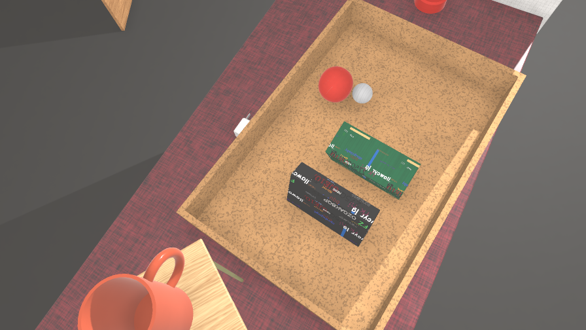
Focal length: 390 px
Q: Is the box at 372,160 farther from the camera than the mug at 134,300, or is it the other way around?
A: I think the box.
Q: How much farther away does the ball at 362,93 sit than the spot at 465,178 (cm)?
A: 11.7 cm farther.
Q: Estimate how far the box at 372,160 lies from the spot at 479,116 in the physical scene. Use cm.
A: About 29.6 cm, straight-line.
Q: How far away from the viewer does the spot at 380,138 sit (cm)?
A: Estimated at 80.8 cm.
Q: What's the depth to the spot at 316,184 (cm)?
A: 67.9 cm or so.
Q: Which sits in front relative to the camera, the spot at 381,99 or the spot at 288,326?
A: I'd say the spot at 288,326.
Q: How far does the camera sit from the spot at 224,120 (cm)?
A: Close to 85.0 cm.
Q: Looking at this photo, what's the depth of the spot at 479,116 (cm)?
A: About 81.4 cm from the camera.
